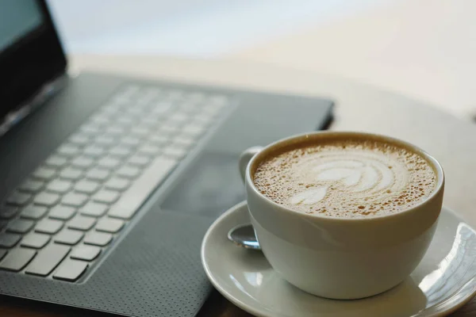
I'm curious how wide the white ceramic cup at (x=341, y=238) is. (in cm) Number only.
9.1

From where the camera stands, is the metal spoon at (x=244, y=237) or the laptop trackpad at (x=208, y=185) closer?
metal spoon

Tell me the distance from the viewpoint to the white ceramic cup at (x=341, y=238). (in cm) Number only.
46.6

